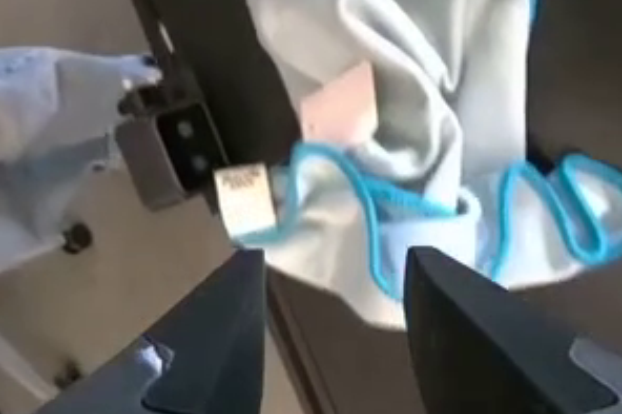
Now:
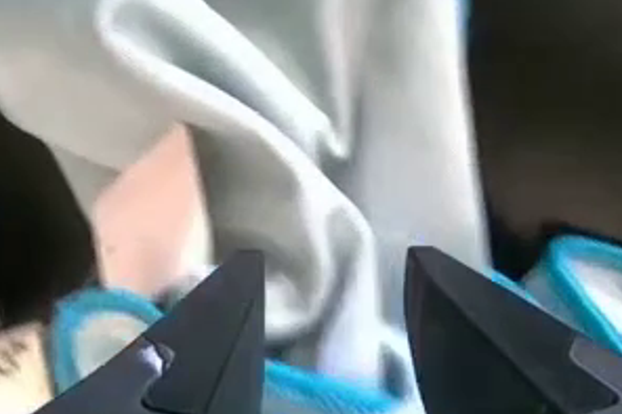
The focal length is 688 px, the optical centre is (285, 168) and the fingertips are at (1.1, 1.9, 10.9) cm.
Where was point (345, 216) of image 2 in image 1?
[449, 121]
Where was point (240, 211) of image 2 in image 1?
[392, 113]
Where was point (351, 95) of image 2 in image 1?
[461, 58]
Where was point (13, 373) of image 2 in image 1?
[249, 186]
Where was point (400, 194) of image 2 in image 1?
[480, 114]
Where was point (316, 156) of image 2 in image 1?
[439, 88]
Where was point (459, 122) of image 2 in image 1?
[520, 82]
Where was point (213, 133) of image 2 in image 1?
[386, 70]
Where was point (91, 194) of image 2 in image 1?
[300, 95]
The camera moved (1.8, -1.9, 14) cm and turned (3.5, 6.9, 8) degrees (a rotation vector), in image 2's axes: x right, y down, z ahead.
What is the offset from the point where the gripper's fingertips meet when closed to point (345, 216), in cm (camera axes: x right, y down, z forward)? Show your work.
Match in image 1: (449, 121)
Lens distortion: small
Corrected for the turn = (449, 121) rotated by (-3.5, -6.9, -8) degrees = (358, 147)
Shift in y = 147 − 216 = -69 px
Pixels from centre = 147 − 168 = -21 px
Depth = (focal length × move down − pixels from centre × move ahead) / shift = (688 × (-1.9) − (-21) × 14) / (-69) = (-1307.2 − (-294)) / (-69) = -1013.2 / (-69) = 14.7 cm
Right of the camera = (x − centre x) × depth / focal length = (345 − 285) × 14.7 / 688 = 1.3 cm
Down from the camera = (y − centre y) × depth / focal length = (216 − 168) × 14.7 / 688 = 1.0 cm
From the fingertips = (right, down, depth) − fingertips = (1.3, 1.0, 14.7) − (1.1, 1.9, 10.9) = (0.2, -0.9, 3.8) cm
Between the fingers? no
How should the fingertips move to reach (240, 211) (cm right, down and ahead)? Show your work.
Match in image 1: (392, 113)
Lens distortion: small
Corrected for the turn = (392, 113) rotated by (-3.5, -6.9, -8) degrees = (303, 147)
Shift in y = 147 − 211 = -64 px
Pixels from centre = 147 − 168 = -21 px
Depth = (focal length × move down − pixels from centre × move ahead) / shift = (688 × (-1.9) − (-21) × 14) / (-64) = (-1307.2 − (-294)) / (-64) = -1013.2 / (-64) = 15.8 cm
Right of the camera = (x − centre x) × depth / focal length = (240 − 285) × 15.8 / 688 = -1.0 cm
Down from the camera = (y − centre y) × depth / focal length = (211 − 168) × 15.8 / 688 = 1.0 cm
From the fingertips = (right, down, depth) − fingertips = (-1.0, 1.0, 15.8) − (1.1, 1.9, 10.9) = (-2.1, -0.9, 4.9) cm
Between the fingers? no
